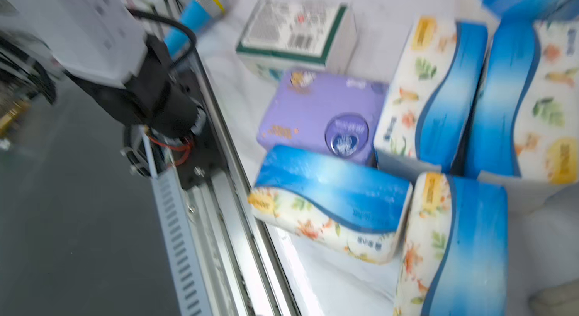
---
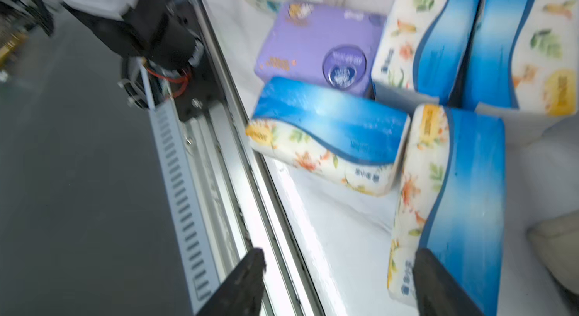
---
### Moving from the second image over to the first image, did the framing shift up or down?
Up.

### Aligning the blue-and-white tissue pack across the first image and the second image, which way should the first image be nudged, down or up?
Up.

